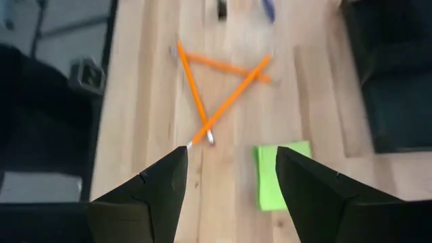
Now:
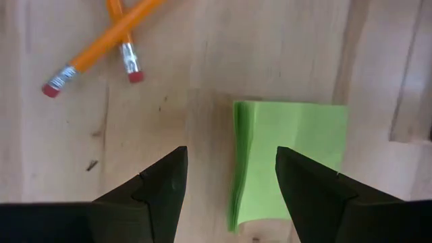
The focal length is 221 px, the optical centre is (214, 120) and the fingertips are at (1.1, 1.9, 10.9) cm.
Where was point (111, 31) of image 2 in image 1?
[203, 127]
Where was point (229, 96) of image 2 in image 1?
[251, 145]
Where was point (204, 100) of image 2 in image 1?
[240, 149]
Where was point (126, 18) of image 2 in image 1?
[208, 122]
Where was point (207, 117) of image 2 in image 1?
[243, 157]
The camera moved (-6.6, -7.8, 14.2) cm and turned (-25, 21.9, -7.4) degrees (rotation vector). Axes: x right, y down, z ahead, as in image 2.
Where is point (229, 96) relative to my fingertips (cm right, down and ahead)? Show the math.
In image 1: (251, 145)
Lens distortion: small
Without the rotation = (251, 145) rotated by (25, -21.9, 7.4) degrees = (167, 44)
Parallax in x = 167 − 229 = -62 px
Pixels from centre = 167 − 214 = -47 px
Depth = (focal length × move right − pixels from centre × move ahead) ÷ parallax = (221 × (-6.6) − (-47) × 14.2) ÷ (-62) = (-1458.6 − (-667.4)) ÷ (-62) = -791.2 ÷ (-62) = 12.8 cm
Right of the camera = (x − centre x) × depth ÷ focal length = (229 − 214) × 12.8 ÷ 221 = 0.9 cm
Down from the camera = (y − centre y) × depth ÷ focal length = (96 − 120) × 12.8 ÷ 221 = -1.4 cm
Offset = (right, down, depth) − fingertips = (0.9, -1.4, 12.8) − (1.1, 1.9, 10.9) = (-0.2, -3.3, 1.9) cm
Between the fingers? no
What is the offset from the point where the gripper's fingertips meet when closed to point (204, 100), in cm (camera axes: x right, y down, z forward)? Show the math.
In image 1: (240, 149)
Lens distortion: small
Without the rotation = (240, 149) rotated by (25, -21.9, 7.4) degrees = (155, 46)
Parallax in y = 46 − 100 = -54 px
Pixels from centre = 46 − 120 = -74 px
Depth = (focal length × move down − pixels from centre × move ahead) ÷ parallax = (221 × (-7.8) − (-74) × 14.2) ÷ (-54) = (-1723.8 − (-1050.8)) ÷ (-54) = -673 ÷ (-54) = 12.5 cm
Right of the camera = (x − centre x) × depth ÷ focal length = (204 − 214) × 12.5 ÷ 221 = -0.6 cm
Down from the camera = (y − centre y) × depth ÷ focal length = (100 − 120) × 12.5 ÷ 221 = -1.1 cm
Offset = (right, down, depth) − fingertips = (-0.6, -1.1, 12.5) − (1.1, 1.9, 10.9) = (-1.7, -3.0, 1.6) cm
Between the fingers? no
